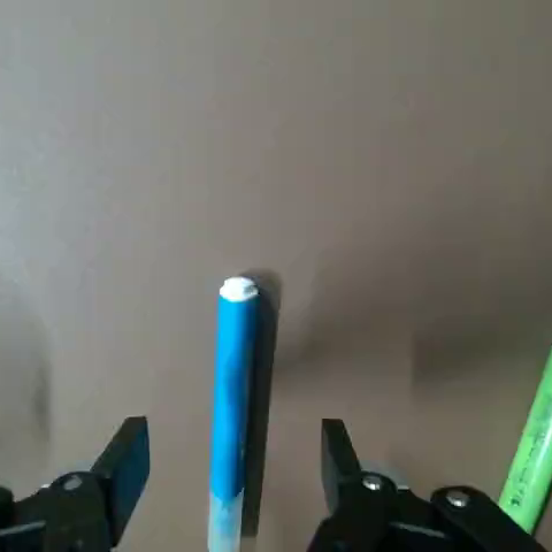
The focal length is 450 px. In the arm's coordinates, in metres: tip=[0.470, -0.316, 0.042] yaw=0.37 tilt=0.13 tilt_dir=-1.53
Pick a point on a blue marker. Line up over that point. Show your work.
Blue marker: pixel (234, 397)
Spot straight below the gripper: (243, 394)
Gap right in the picture ~ -0.004 m
Gap up in the picture ~ 0.000 m
Picture right, in the arm's axes = (cos(yaw), sin(yaw)) = (cos(0.37), sin(0.37)) = (0.932, 0.362)
Picture up, in the arm's axes = (-sin(yaw), cos(yaw)) = (-0.362, 0.932)
Move = gap right * picture right + gap up * picture up = -0.004 * (0.932, 0.362) + 0.000 * (-0.362, 0.932) = (-0.004, -0.001) m
New position = tip + move = (0.470, -0.316) + (-0.004, -0.001) = (0.466, -0.317) m
Length of the move = sqrt((-0.004)**2 + (-0.001)**2) = 0.004 m
Already lined up (within 0.02 m)? 0.004 < 0.02, so yes
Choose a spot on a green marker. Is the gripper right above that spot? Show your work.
Green marker: pixel (550, 431)
Spot straight below the gripper: (243, 394)
Gap right in the picture ~ 0.126 m
Gap up in the picture ~ -0.016 m
Picture right, in the arm's axes = (cos(yaw), sin(yaw)) = (cos(0.37), sin(0.37)) = (0.932, 0.362)
Picture up, in the arm's axes = (-sin(yaw), cos(yaw)) = (-0.362, 0.932)
Move = gap right * picture right + gap up * picture up = 0.126 * (0.932, 0.362) + (-0.016) * (-0.362, 0.932) = (0.123, 0.031) m
New position = tip + move = (0.470, -0.316) + (0.123, 0.031) = (0.593, -0.285) m
Length of the move = sqrt(0.123**2 + 0.031**2) = 0.127 m
Lined up (within 0.02 m)? 0.127 >= 0.02, so no
